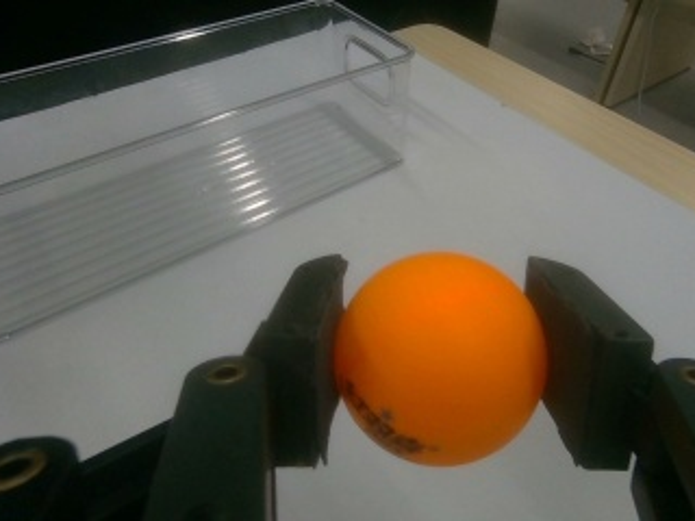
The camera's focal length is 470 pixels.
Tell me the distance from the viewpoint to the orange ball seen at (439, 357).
73 mm

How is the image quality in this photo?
Slightly blurry and grainy

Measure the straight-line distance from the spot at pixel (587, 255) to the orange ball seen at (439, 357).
213 mm

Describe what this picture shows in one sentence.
A dark gripper holds an orange ball above a white surface, with a clear plastic bin behind it.

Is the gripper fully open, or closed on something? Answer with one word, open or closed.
Closed

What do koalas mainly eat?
Koalas mainly eat eucalyptus leaves.

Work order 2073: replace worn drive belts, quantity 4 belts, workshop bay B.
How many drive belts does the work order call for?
4 belts

